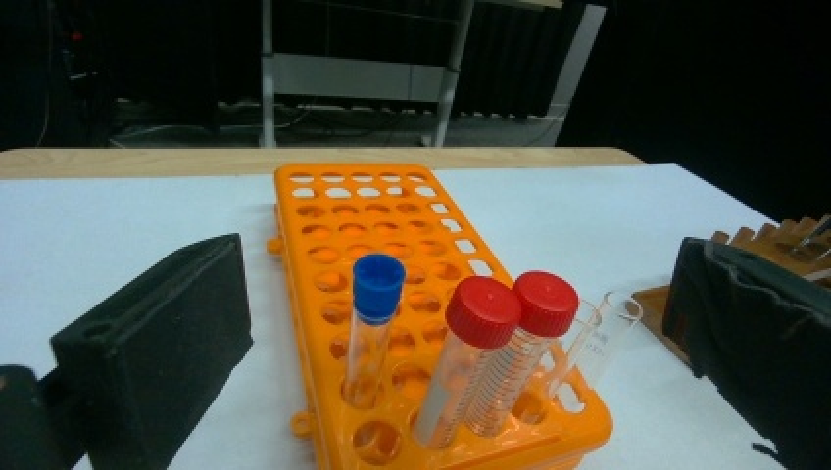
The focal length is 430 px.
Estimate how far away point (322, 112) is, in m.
2.16
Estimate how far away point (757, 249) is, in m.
0.26
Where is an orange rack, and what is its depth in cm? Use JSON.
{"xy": [353, 210], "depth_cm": 29.0}
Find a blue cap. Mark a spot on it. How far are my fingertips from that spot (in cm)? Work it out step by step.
Where the fingertips would meet: pixel (451, 263), depth ≈ 11.4 cm
Blue cap: pixel (377, 269), depth ≈ 13.7 cm
Ahead = object depth − fingertip depth = 13.7 − 11.4 = 2.3 cm
Right of the fingertips ≈ -2.2 cm
Down from the fingertips ≈ 0.3 cm
Total distance = √(ahead² + right² + down²) = √(2.3² + (-2.2)² + 0.3²) = 3.2 cm
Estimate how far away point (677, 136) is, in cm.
121.4
